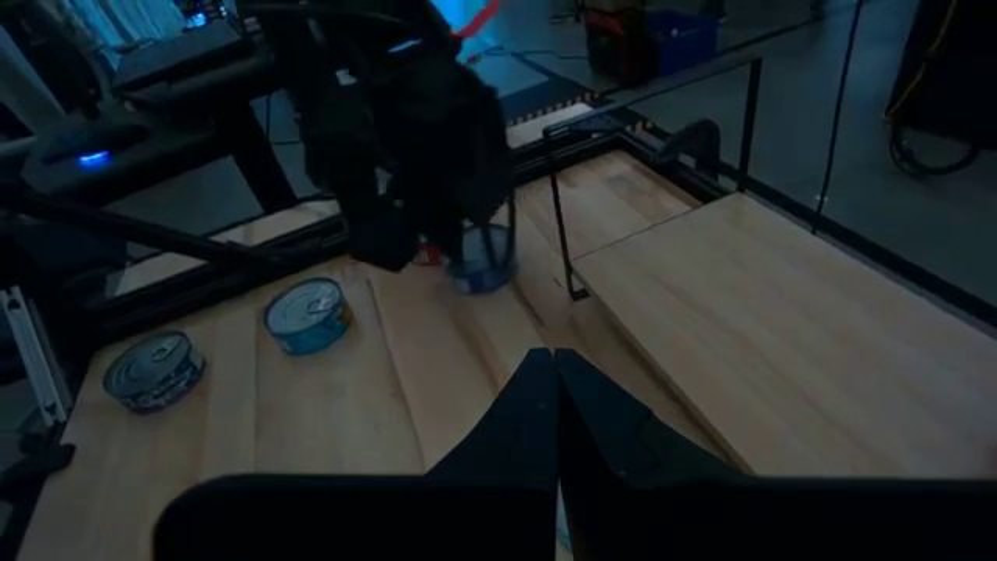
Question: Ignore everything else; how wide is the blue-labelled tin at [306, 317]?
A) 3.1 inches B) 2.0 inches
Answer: A)

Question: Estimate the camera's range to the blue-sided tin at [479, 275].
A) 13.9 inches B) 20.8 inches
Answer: B)

